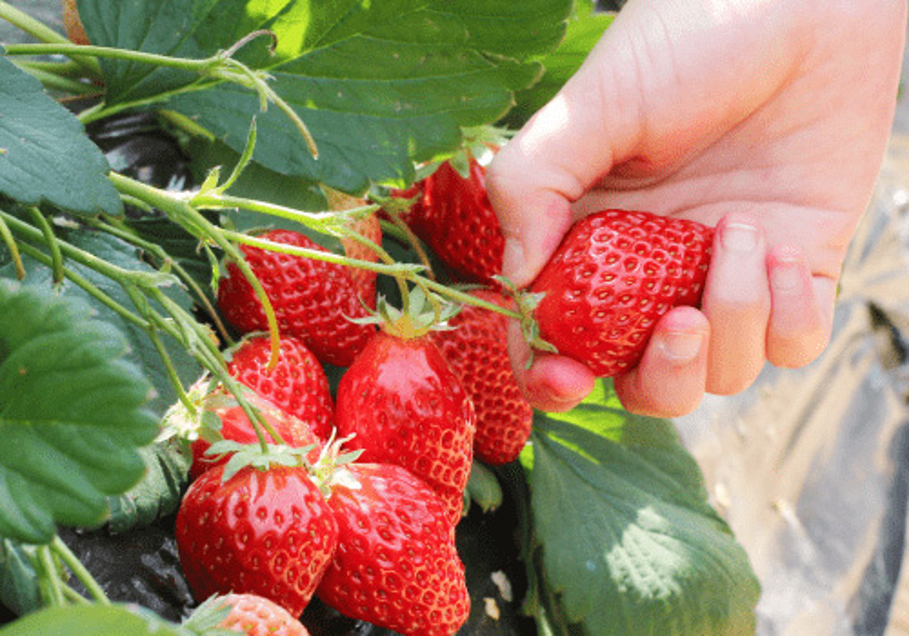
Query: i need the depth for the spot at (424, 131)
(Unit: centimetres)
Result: 35 centimetres
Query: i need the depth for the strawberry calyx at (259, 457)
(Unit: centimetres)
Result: 28 centimetres
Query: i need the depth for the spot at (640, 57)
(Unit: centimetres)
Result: 36 centimetres
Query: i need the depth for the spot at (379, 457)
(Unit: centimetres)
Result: 32 centimetres
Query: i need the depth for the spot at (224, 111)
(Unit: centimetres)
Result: 35 centimetres
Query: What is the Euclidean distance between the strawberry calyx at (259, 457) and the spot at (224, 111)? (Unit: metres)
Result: 0.11 metres
